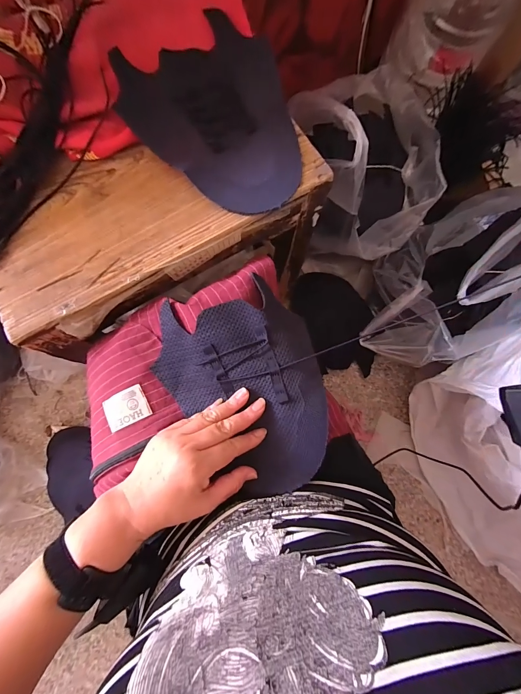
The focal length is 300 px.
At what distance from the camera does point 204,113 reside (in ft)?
1.249

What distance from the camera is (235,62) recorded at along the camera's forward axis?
0.391 metres

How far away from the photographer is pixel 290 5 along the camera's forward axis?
579 millimetres

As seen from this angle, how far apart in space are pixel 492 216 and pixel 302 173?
1.273 feet

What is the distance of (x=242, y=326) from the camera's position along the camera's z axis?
342 mm

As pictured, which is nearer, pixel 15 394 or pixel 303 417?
pixel 303 417

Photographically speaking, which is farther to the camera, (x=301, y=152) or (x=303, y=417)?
(x=301, y=152)

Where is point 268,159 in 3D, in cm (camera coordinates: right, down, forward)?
(0.9, -23.1, 38.4)

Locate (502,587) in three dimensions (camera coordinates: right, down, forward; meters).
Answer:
(0.615, 0.617, 0.726)

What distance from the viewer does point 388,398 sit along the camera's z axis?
2.618ft

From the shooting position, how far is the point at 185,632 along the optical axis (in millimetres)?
183

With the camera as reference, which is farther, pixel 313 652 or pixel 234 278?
pixel 234 278

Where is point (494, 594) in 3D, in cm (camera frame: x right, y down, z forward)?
(60.4, 64.6, 73.7)

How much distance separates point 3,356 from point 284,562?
80.9cm

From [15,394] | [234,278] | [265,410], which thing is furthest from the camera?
[15,394]

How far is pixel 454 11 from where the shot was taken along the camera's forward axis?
2.339ft

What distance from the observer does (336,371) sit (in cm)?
80.2

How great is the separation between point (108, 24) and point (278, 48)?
1.286ft

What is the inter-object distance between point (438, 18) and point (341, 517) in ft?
3.490

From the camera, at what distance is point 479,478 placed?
25.14 inches

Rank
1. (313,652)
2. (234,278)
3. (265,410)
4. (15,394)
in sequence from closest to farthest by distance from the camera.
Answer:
(313,652) → (265,410) → (234,278) → (15,394)

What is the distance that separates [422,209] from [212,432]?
0.588 metres

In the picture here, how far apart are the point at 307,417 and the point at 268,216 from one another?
254mm
